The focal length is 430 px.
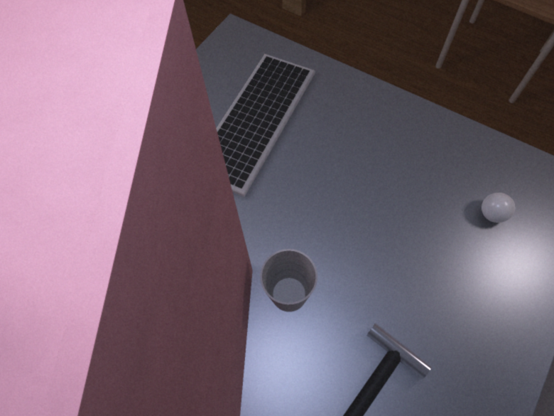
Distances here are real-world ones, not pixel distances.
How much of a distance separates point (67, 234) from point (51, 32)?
0.140m

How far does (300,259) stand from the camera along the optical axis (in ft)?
2.372

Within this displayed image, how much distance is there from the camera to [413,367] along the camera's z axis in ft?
2.319

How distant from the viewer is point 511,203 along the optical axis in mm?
797

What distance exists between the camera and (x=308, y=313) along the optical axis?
773 mm

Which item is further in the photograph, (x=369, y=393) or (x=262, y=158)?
(x=262, y=158)

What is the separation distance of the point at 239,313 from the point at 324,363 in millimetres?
192

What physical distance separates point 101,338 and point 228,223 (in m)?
0.329

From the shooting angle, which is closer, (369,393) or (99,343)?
(99,343)

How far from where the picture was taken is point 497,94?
2.071 metres

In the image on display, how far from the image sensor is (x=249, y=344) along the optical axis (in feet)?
2.467

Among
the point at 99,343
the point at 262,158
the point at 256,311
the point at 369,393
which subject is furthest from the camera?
the point at 262,158

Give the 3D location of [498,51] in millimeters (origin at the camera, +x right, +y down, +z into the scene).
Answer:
(1113, -786, 2191)

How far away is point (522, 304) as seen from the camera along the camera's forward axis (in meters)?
0.768

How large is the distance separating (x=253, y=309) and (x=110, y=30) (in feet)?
1.945

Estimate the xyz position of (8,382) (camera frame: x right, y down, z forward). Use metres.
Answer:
(-0.109, 0.071, 0.177)

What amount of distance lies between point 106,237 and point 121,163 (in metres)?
0.040

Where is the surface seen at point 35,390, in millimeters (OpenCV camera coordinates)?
(-98, 74, 175)

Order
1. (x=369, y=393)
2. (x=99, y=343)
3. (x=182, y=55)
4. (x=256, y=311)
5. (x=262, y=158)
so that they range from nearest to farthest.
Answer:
(x=99, y=343) < (x=182, y=55) < (x=369, y=393) < (x=256, y=311) < (x=262, y=158)

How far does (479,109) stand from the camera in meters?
2.036

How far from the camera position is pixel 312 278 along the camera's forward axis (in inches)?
28.07

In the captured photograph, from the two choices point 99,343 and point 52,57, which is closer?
point 99,343

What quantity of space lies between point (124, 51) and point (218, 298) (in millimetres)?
284
